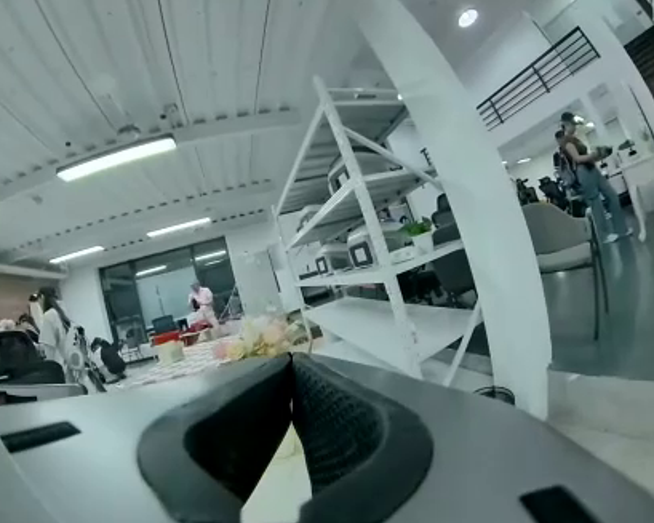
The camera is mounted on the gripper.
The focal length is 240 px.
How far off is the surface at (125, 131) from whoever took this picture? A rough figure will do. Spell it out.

one hundred thirty centimetres

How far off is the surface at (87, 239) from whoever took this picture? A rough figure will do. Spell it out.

three hundred ten centimetres

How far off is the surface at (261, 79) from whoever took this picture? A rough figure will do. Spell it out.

one hundred seventy-nine centimetres

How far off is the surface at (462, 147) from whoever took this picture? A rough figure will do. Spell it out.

ninety-seven centimetres

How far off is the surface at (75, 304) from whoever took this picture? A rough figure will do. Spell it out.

three hundred forty-eight centimetres

